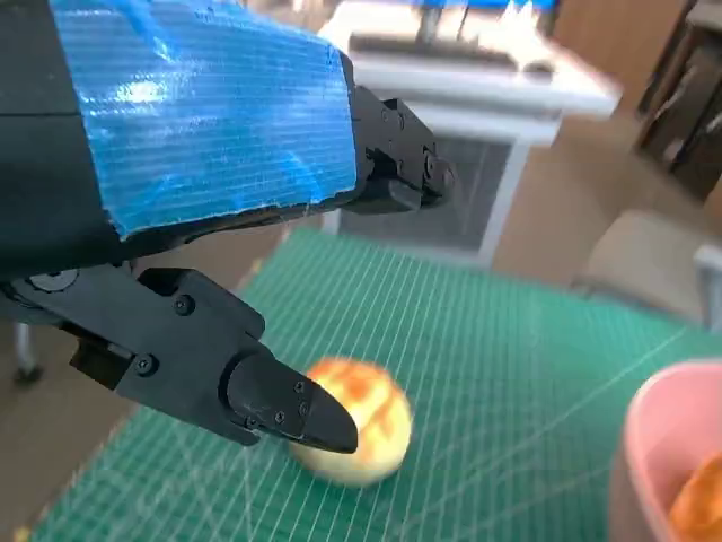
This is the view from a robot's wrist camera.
### How much farther into the scene does the spot at pixel <631, 133> lie than the spot at pixel <681, 154>?
[A] 0.858 m [B] 0.409 m
A

### Determine the distance from the spot at pixel <657, 430> to the spot at pixel <631, 133>.
[A] 2.838 m [B] 5.711 m [C] 2.001 m [D] 4.026 m
D

### What's the z-distance of the spot at pixel <299, 446> from the camera?
[A] 0.139 m [B] 0.262 m
B

### Looking at this photo, is the spot at pixel <657, 430> or the spot at pixel <43, 405> farther from where the picture was taken?
[A] the spot at pixel <43, 405> [B] the spot at pixel <657, 430>
A

### Could you estimate how far the spot at pixel <249, 140> is from the camera?
[A] 0.150 m [B] 0.069 m [C] 0.329 m
B

### How far is the spot at pixel <249, 140> away from the spot at pixel <377, 62>?
[A] 1.078 m [B] 1.532 m [C] 2.176 m
A

